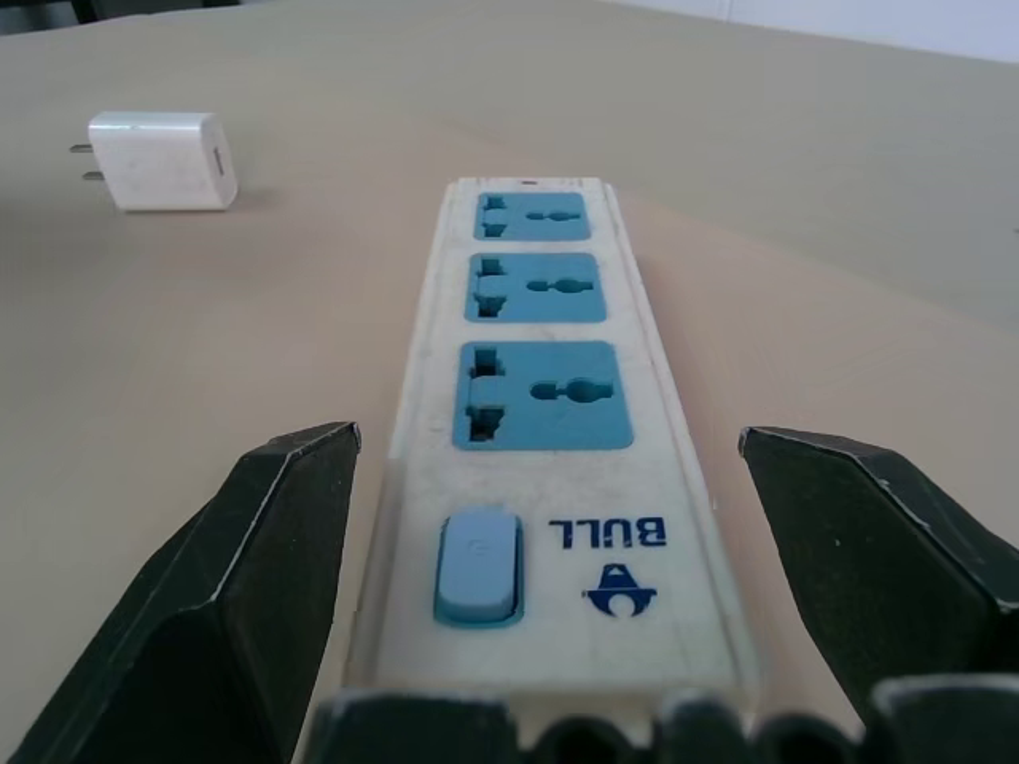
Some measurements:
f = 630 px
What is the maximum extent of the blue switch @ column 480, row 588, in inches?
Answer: 0.7
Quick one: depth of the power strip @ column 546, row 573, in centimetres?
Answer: 9.0
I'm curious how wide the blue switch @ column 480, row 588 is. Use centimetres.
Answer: 1.2
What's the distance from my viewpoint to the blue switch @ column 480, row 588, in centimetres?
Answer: 8.4
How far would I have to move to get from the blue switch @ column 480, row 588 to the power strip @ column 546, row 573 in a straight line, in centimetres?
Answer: 1.1
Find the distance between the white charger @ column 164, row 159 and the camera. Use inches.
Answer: 9.6
